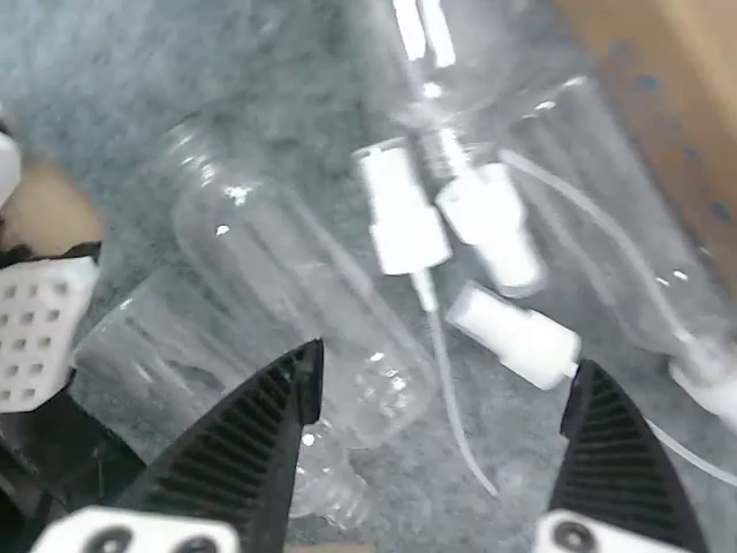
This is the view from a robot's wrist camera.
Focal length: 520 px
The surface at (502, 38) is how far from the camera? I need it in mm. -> About 178 millimetres.
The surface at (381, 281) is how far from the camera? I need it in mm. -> About 192 millimetres.
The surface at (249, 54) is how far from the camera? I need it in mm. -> About 182 millimetres.
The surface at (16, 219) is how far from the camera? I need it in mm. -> About 192 millimetres.
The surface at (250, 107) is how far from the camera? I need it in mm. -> About 185 millimetres.
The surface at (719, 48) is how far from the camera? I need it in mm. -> About 131 millimetres.
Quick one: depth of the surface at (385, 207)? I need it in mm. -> The surface at (385, 207) sits about 172 millimetres away.
